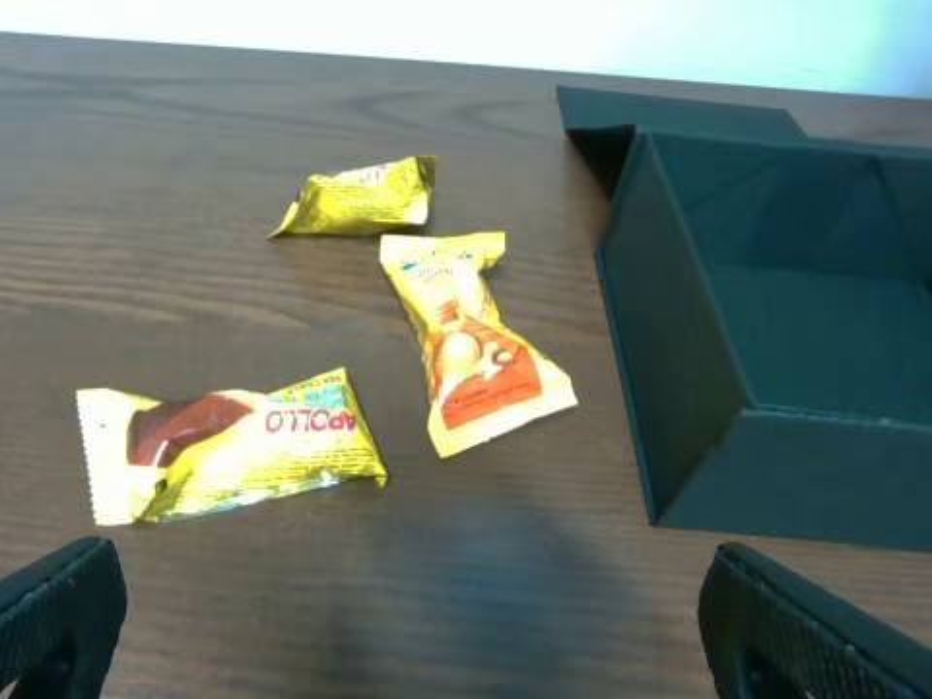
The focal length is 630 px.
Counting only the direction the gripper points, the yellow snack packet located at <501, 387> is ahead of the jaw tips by 169 millimeters.
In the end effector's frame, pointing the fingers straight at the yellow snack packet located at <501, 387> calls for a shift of 41 millimeters to the right and 63 millimeters down.
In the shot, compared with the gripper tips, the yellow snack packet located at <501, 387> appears higher.
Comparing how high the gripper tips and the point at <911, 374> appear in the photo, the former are lower.
